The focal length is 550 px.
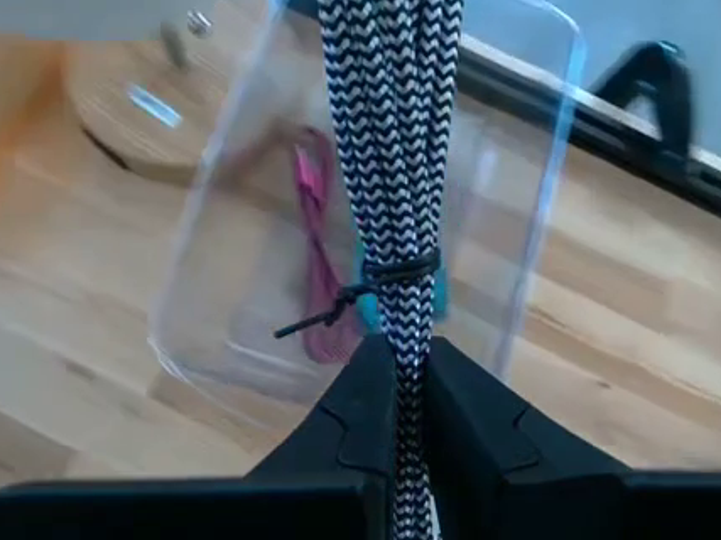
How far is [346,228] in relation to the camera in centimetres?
36.0

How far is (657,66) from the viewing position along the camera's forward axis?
0.364m

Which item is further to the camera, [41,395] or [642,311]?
[642,311]

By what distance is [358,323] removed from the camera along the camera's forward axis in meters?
0.347

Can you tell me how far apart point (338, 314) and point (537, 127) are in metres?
0.196

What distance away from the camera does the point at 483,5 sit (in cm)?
38.5

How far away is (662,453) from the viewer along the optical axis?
352mm

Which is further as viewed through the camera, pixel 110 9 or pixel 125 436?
pixel 125 436

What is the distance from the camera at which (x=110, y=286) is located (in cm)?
34.0

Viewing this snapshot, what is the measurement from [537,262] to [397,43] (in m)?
0.314

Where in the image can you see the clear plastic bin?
(510, 161)

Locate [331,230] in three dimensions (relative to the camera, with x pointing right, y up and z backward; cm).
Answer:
(-1.9, 2.6, -35.9)

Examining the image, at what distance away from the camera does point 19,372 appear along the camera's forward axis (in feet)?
1.067

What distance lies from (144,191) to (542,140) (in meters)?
0.275

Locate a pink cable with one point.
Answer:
(313,248)

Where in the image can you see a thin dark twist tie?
(397,272)

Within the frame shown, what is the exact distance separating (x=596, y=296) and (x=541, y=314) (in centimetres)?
4.2

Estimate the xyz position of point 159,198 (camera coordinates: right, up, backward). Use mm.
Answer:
(-131, 47, -354)

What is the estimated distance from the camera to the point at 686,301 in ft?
1.226

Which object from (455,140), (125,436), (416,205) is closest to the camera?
(416,205)
